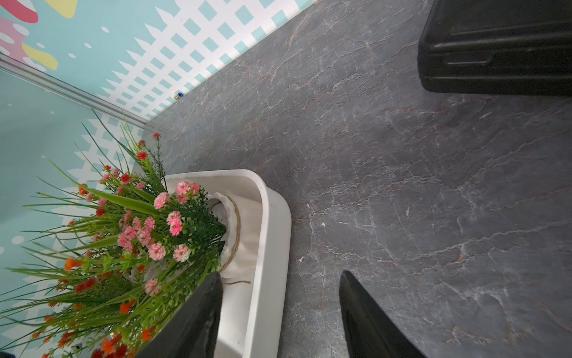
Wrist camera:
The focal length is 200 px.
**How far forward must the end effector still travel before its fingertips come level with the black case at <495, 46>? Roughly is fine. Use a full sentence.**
Measured along the approach axis, the fingertips are short of the black case at <495, 46> by 94 millimeters.

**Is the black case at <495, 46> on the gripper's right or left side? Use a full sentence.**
The black case at <495, 46> lies to the gripper's right.

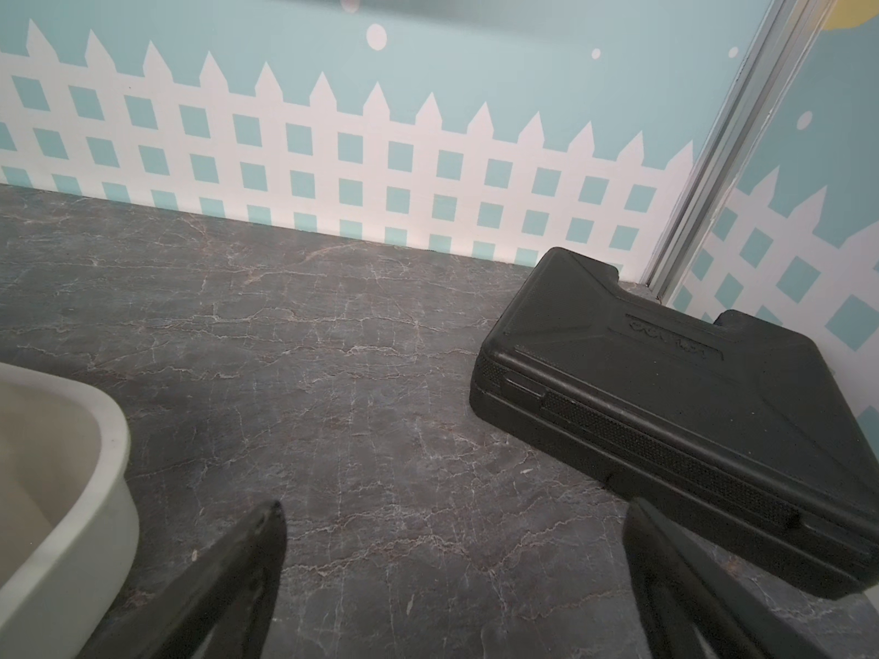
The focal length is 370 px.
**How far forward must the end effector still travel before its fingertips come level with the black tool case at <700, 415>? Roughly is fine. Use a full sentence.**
Measured along the approach axis, the fingertips are short of the black tool case by 106 millimeters.

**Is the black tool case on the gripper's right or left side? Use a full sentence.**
The black tool case lies to the gripper's right.

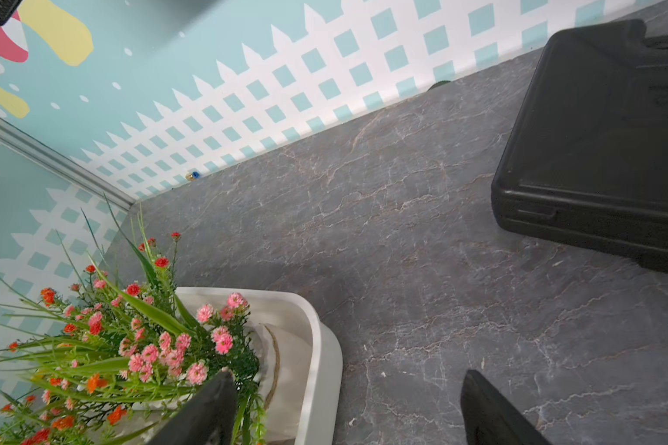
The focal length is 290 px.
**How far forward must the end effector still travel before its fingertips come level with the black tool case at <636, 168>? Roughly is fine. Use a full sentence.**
Measured along the approach axis, the fingertips are short of the black tool case by 127 millimeters.

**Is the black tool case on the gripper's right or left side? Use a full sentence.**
The black tool case lies to the gripper's right.

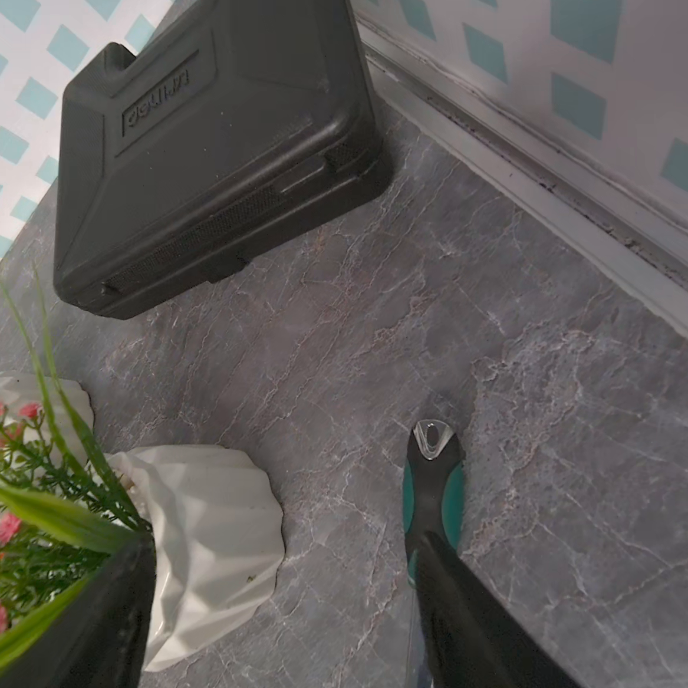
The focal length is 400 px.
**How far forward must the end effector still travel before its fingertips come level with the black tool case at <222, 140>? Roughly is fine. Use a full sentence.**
Measured along the approach axis, the fingertips are short of the black tool case by 167 millimeters.

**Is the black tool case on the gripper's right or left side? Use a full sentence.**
The black tool case lies to the gripper's left.

